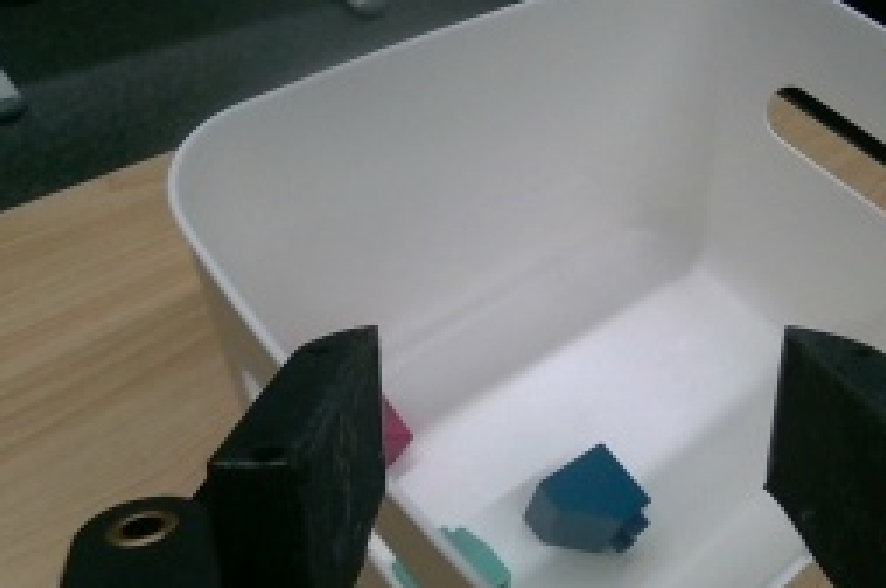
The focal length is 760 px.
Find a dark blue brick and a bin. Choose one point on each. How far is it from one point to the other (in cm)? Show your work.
Dark blue brick: at (593, 502), depth ≈ 27.1 cm
Bin: at (639, 134), depth ≈ 35.4 cm
Offset across the image ≈ 15.7 cm
Depth offset = 35.4 - 27.1 = 8.3 cm
Straight-line distance = √(offset across the image² + depth offset²) = √(15.7² + 8.3²) = 17.8 cm
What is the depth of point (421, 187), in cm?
28.1
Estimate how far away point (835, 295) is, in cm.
34.6
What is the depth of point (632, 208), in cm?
39.0
